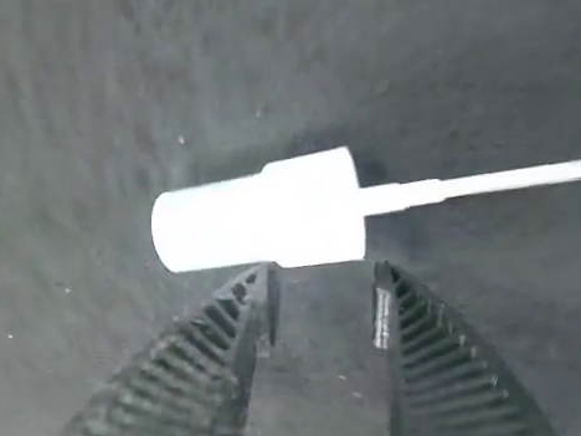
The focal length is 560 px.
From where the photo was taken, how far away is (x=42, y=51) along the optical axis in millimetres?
120

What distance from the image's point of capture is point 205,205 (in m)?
0.119

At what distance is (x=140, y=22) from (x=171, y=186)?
3.6 centimetres

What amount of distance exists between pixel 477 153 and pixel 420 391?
5.3cm

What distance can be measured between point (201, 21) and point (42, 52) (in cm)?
3.5

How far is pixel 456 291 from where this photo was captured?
0.135 meters

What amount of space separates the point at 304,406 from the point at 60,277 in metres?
0.073

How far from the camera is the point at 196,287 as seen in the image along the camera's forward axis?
14.4 cm

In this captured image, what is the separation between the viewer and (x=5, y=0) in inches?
4.59

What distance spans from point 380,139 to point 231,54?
3.6 cm

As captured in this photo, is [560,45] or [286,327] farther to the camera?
[286,327]

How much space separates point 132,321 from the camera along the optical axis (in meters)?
0.150

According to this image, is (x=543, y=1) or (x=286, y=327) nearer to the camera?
(x=543, y=1)

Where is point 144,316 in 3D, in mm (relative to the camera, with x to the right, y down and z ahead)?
(-38, 25, 149)

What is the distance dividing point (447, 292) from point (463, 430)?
53 mm

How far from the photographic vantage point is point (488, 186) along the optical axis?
0.122 metres

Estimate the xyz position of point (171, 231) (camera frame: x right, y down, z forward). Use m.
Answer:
(-0.025, 0.003, 0.120)

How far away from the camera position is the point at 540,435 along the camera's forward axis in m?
0.084

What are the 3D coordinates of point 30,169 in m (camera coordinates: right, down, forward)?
(-0.060, -0.011, 0.133)

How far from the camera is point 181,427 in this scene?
9.0cm
